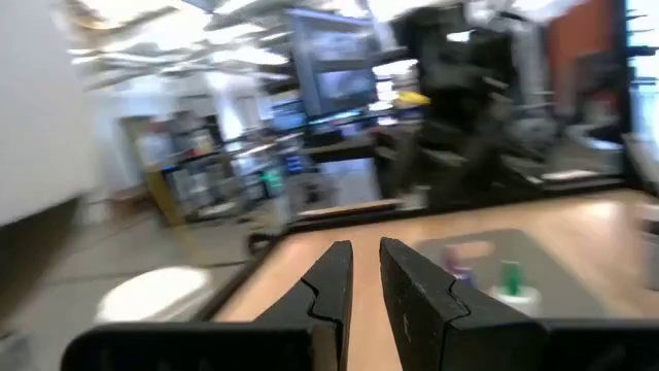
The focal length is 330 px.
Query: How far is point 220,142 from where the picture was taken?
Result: 462 cm
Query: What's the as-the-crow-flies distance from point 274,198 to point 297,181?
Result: 118 cm
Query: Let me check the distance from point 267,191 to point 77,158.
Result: 463 cm
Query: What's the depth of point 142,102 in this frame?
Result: 458 cm
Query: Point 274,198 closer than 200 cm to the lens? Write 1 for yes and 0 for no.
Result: 0
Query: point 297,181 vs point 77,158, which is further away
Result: point 297,181
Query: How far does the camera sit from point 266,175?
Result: 466 cm
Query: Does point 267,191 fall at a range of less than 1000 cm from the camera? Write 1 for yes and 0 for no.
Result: 1
